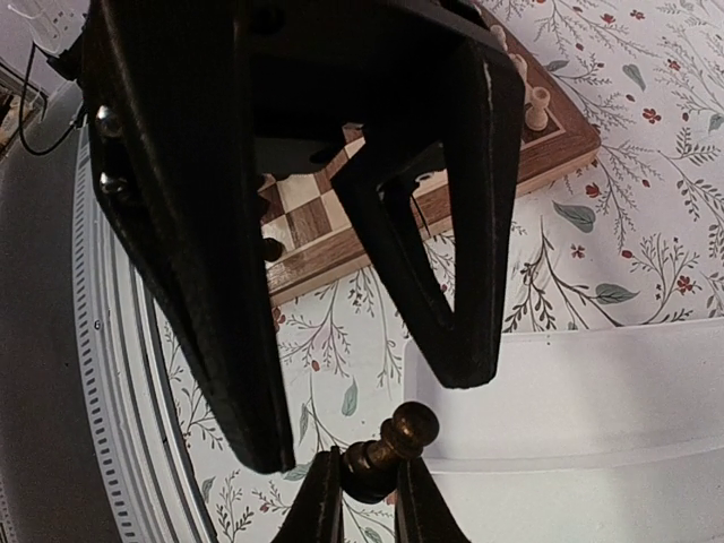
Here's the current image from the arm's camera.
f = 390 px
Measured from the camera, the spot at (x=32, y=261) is 0.425 m away.
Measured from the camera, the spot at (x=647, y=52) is 0.253 m away.
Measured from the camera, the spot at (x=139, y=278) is 0.341 m away.
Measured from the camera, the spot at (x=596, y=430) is 0.200 m away.
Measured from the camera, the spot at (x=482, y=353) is 0.081 m away.
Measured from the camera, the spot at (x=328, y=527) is 0.060 m away.
